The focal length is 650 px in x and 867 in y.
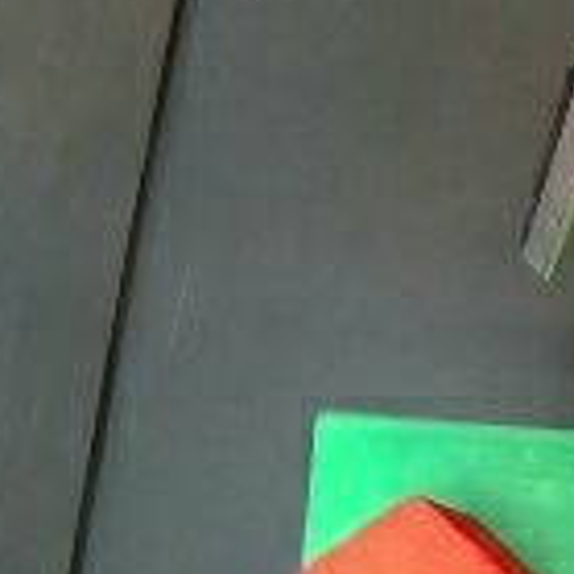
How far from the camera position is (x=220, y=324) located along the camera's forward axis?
27.1 centimetres

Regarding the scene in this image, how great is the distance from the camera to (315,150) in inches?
10.62

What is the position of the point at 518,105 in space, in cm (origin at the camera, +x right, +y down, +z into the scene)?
(8.8, -5.2, 23.5)

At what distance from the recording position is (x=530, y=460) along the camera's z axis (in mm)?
161

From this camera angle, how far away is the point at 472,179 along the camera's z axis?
236 millimetres

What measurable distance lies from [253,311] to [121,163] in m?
0.084

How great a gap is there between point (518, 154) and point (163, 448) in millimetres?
163

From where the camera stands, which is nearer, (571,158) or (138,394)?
(571,158)

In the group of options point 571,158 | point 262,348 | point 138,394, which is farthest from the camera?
point 138,394

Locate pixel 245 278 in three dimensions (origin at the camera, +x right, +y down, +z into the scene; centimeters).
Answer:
(-1.6, -0.3, 27.0)

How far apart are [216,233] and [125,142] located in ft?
0.182

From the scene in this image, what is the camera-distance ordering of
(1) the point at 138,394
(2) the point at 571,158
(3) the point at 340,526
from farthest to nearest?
1. (1) the point at 138,394
2. (3) the point at 340,526
3. (2) the point at 571,158

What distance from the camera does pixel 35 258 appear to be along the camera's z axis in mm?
276

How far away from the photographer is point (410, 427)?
0.177 meters

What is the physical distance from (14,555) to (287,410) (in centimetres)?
11.0

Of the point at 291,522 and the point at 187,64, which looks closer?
the point at 291,522

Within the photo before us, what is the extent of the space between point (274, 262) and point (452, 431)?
0.370 feet

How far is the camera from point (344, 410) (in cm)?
23.9

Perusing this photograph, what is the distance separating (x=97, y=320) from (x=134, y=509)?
6.0cm

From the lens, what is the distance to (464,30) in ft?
0.825

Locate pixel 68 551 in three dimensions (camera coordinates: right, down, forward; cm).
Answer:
(-8.4, 7.6, 26.9)

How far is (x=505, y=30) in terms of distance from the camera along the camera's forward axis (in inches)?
9.59

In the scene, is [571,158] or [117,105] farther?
[117,105]
